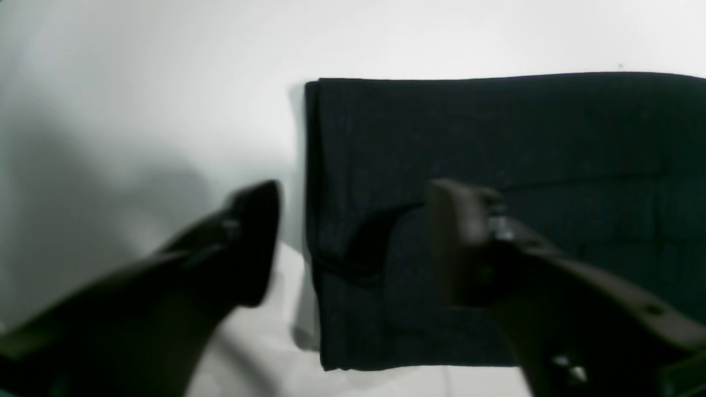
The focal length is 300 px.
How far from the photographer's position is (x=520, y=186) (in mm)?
179

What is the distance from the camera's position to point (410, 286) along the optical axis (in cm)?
18.7

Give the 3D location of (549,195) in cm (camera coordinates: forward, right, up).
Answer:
(17.9, 11.4, 0.4)

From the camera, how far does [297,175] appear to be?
21.2 cm

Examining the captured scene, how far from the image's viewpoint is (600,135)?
0.201 m

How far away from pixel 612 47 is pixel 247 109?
0.827ft

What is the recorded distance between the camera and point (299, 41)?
0.208 meters

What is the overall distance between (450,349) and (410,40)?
0.206 metres

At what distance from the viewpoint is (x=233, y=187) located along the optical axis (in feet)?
0.711

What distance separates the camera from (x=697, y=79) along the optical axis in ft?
0.630

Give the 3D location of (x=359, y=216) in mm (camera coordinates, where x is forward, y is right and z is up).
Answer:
(197, 0, -10)

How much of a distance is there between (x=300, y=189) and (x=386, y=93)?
0.287 feet

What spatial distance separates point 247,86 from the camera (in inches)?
8.39

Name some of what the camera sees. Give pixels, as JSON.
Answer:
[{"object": "shirt", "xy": [497, 137]}]

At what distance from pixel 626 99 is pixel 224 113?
0.277 meters
